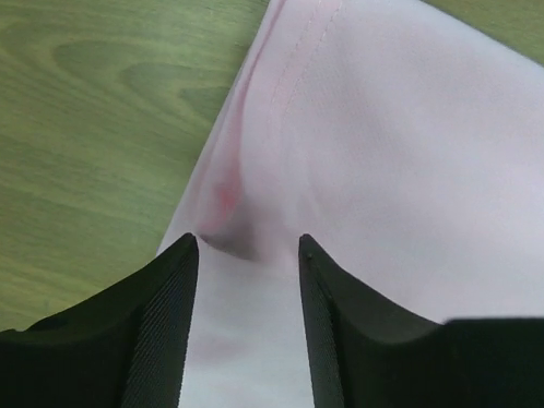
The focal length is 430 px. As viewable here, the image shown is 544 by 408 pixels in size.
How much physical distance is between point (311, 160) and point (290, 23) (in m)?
0.051

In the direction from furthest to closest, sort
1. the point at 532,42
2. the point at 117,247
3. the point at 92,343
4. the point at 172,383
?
the point at 117,247, the point at 532,42, the point at 172,383, the point at 92,343

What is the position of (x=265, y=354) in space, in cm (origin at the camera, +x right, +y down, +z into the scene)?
(-0.3, 6.6, 19.0)

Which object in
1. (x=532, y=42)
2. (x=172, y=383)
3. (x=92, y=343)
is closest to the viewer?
(x=92, y=343)

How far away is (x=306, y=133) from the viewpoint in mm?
162

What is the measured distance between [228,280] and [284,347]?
39 mm

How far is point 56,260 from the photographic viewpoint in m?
0.181

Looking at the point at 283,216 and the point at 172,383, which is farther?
the point at 283,216

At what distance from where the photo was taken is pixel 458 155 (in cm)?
16.5

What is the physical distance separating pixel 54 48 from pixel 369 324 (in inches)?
5.91

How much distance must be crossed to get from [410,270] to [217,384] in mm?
99

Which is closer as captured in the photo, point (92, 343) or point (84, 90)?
point (92, 343)

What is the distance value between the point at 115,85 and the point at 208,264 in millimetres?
80

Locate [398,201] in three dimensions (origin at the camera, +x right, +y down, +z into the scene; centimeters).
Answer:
(5.0, -0.1, 17.0)

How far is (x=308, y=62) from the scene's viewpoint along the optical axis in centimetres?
15.5

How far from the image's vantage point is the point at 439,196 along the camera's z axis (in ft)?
0.556

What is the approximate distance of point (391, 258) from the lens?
177 mm

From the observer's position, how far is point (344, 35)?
0.152 metres

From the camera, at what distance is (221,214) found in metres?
0.173

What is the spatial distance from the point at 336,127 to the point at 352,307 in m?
0.092

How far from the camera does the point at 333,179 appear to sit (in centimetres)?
16.7

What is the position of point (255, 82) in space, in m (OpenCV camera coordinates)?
(-0.006, -0.045, 0.158)

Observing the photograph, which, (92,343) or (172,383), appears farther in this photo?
(172,383)
